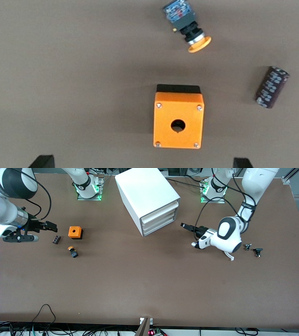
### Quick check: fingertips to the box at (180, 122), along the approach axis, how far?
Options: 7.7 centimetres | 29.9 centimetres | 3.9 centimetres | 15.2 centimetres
29.9 centimetres

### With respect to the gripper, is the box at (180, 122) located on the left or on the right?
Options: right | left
right

